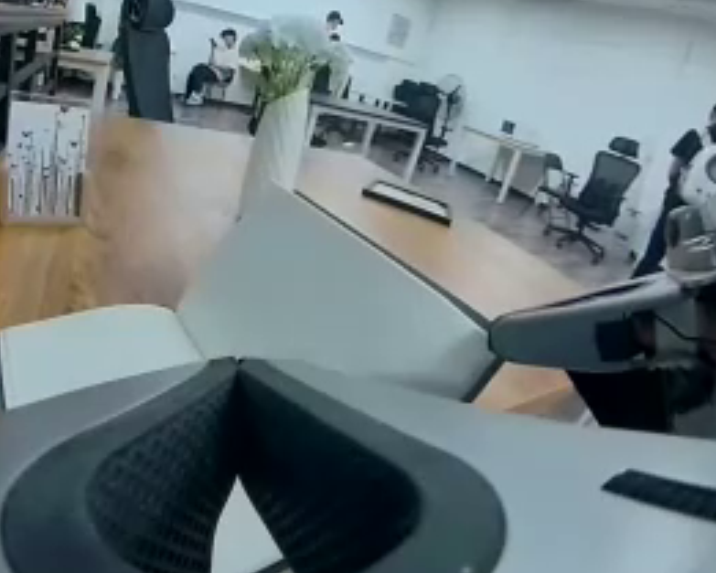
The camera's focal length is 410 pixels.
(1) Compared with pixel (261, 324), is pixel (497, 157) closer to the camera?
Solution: no
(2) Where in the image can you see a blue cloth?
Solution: No blue cloth in view, so I can't say.
